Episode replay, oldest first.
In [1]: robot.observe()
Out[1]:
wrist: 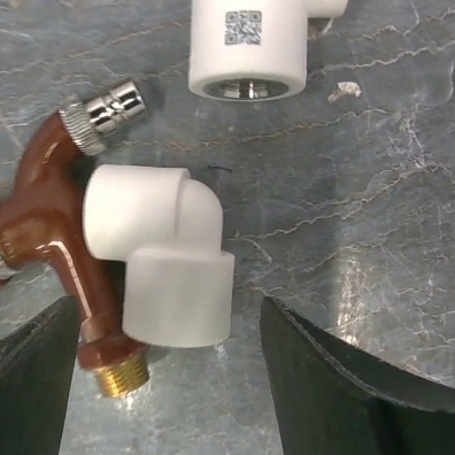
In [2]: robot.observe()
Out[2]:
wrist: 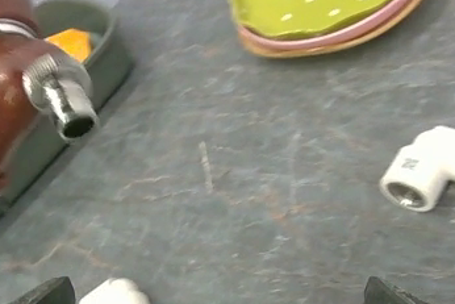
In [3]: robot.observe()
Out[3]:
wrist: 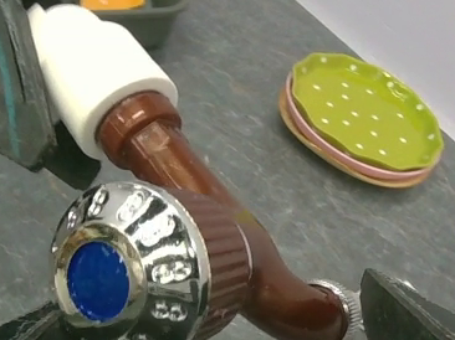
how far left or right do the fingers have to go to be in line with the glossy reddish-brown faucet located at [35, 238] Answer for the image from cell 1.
Left: 49 mm

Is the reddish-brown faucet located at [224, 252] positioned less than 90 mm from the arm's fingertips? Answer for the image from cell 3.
Yes

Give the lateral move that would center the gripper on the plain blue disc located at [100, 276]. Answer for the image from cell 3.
Left: 27 mm

